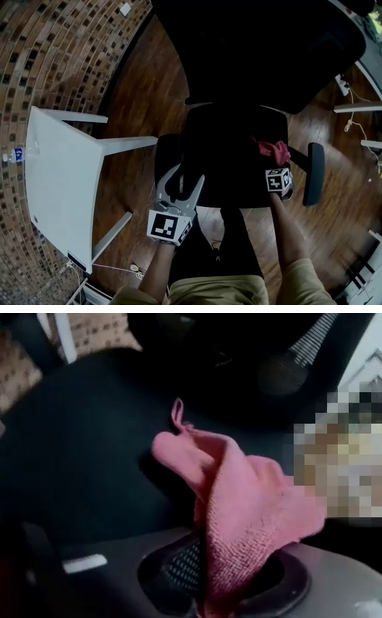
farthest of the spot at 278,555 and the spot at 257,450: the spot at 257,450
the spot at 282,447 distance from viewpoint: 16.6 centimetres
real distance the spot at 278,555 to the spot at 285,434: 18.2 centimetres
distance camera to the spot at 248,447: 16.3 centimetres
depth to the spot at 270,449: 16.4 centimetres
